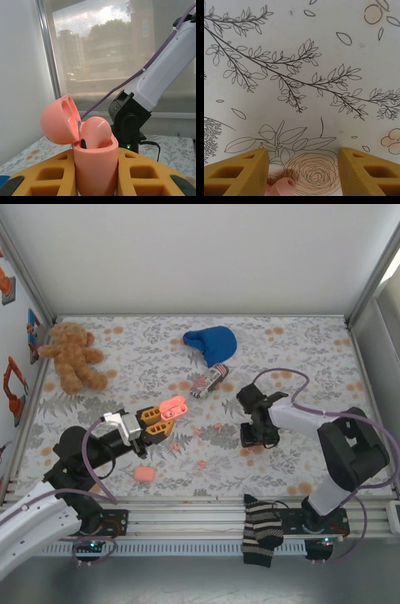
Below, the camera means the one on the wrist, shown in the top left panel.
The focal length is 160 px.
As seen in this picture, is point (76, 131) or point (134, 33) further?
point (134, 33)

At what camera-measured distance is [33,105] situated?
0.850m

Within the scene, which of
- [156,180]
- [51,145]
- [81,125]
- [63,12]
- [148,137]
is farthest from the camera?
[63,12]

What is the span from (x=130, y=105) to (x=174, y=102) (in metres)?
0.556

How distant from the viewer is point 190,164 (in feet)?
1.712

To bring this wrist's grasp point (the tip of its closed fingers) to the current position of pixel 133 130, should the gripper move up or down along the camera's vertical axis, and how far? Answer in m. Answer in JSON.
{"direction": "down", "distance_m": 0.027}

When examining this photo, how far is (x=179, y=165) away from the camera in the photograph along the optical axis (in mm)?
528

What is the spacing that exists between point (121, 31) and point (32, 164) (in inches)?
28.00

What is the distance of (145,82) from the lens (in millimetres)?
308

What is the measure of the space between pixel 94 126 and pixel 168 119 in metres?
0.816

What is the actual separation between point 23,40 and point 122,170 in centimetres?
88.3

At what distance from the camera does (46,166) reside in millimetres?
72

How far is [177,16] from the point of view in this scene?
67.4cm

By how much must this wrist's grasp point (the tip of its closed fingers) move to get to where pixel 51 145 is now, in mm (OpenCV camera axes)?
(-225, 192, 673)

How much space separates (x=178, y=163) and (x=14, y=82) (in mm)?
758

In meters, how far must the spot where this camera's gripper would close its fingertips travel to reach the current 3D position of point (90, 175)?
0.027

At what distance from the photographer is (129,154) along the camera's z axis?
3.30 inches

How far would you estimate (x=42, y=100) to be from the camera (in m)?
0.907

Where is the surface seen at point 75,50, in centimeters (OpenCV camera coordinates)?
(-12.5, -26.6, 89.5)

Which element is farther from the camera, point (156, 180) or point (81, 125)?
point (81, 125)

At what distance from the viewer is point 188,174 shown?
19.09 inches

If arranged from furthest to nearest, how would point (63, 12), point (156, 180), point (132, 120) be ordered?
1. point (63, 12)
2. point (132, 120)
3. point (156, 180)

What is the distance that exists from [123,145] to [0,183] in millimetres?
437

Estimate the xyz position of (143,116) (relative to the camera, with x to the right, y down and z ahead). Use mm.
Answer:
(88, 35, 314)

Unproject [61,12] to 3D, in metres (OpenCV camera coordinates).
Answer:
(-0.198, -0.470, 0.868)

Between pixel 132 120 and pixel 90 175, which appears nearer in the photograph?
pixel 90 175

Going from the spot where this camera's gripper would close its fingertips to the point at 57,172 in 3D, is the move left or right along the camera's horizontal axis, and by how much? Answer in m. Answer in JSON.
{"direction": "left", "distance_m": 0.017}
